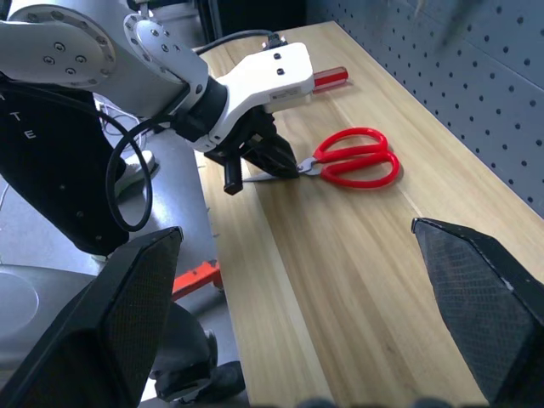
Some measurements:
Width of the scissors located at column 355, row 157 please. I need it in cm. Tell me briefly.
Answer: roughly 9.2 cm
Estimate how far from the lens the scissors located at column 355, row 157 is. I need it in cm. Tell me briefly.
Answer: 35.8 cm.
